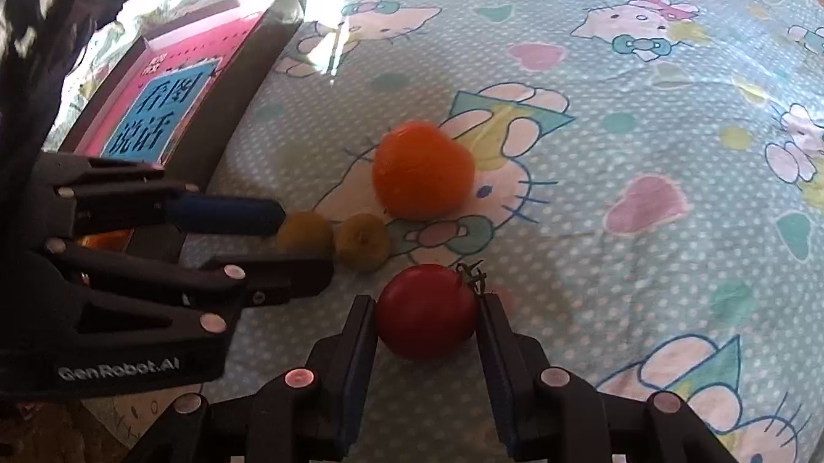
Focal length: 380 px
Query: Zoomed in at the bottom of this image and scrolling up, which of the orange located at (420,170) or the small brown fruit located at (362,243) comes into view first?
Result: The small brown fruit
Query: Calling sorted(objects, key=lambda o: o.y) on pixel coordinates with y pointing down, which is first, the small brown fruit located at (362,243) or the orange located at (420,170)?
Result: The orange
